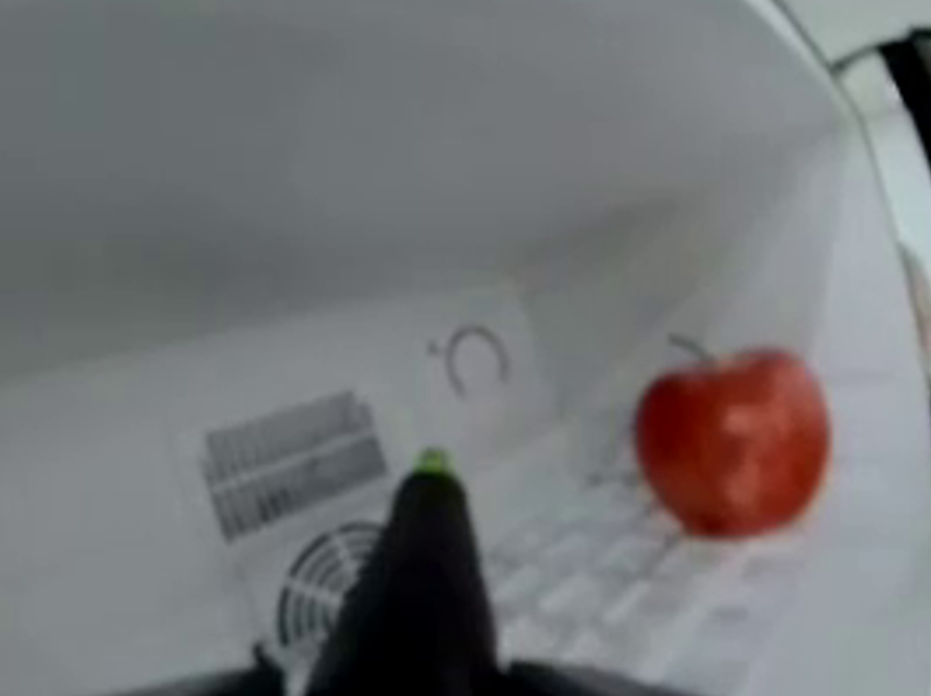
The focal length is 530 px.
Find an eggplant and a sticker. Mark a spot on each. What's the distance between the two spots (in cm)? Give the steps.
Eggplant: at (400, 659), depth ~ 9.4 cm
Sticker: at (295, 466), depth ~ 23.6 cm
Gap across the image ~ 5.0 cm
Depth gap = 23.6 - 9.4 = 14.2 cm
Distance = sqrt(gap across the image**2 + depth gap**2) = sqrt(5.0**2 + 14.2**2) = 15.1 cm
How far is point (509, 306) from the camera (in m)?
0.319
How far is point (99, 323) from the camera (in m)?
0.148
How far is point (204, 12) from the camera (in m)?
0.050
